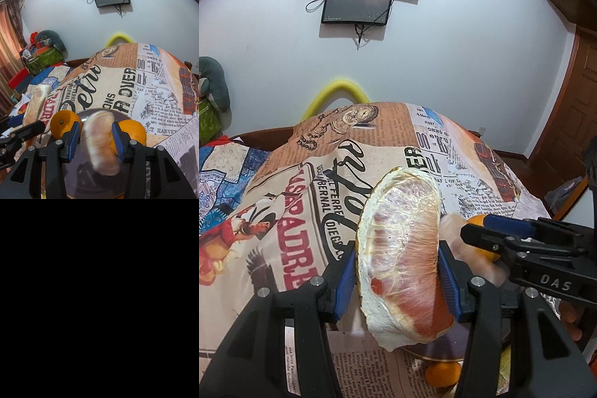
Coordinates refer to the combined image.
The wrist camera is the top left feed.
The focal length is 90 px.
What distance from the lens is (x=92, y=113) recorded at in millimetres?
210

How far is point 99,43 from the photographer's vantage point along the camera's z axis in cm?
117.9

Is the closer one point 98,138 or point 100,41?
point 98,138

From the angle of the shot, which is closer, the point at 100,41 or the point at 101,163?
the point at 101,163

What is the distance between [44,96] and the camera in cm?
10.7

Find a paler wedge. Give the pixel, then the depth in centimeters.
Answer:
(102,142), 13.1 centimeters

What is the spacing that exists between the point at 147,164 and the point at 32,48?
6.317ft

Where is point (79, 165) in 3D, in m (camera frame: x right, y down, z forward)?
(-0.036, 0.123, 0.141)

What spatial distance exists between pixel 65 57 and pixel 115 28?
101.0 centimetres

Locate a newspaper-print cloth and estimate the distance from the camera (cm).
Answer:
(128,86), 26.7 cm

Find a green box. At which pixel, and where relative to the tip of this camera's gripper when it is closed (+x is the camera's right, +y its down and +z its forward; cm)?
(46, 59), offset (-78.9, -63.9, 103.6)

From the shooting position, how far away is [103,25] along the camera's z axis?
37.33 inches

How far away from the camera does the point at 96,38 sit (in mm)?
1124

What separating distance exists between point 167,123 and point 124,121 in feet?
0.373

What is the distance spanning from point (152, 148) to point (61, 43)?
161.3 centimetres

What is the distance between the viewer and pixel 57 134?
0.501 feet

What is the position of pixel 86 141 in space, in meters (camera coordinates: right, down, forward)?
(-0.019, 0.066, 0.137)

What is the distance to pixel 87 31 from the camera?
1061 millimetres

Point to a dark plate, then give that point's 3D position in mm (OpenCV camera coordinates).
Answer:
(85, 171), at (-23, 128, 131)

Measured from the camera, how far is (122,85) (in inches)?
10.88

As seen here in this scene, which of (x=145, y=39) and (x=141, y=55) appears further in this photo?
(x=145, y=39)
